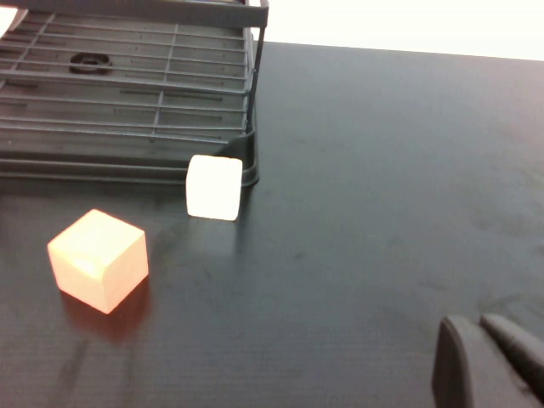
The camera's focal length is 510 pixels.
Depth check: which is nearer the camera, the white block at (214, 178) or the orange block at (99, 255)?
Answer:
The orange block
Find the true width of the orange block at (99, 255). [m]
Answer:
0.052 m
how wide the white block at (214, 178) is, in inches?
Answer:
1.4 in
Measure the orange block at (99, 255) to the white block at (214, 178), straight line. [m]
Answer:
0.095 m
